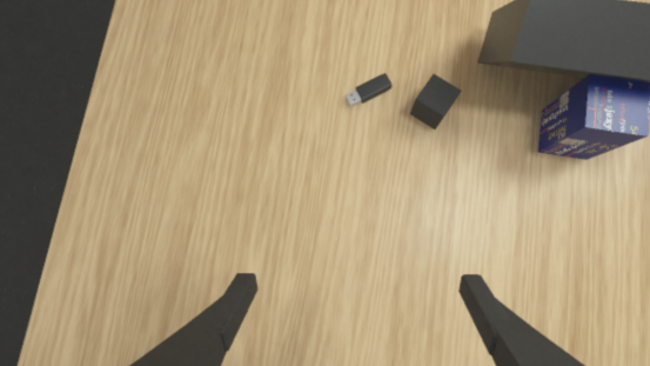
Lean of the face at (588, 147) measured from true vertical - 0°
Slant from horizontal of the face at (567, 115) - 90°
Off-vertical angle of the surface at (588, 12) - 56°
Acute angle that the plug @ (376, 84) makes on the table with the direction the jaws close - 27°
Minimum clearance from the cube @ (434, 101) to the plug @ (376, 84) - 1.2 inches
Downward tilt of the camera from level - 76°
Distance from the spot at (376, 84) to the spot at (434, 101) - 2.4 inches
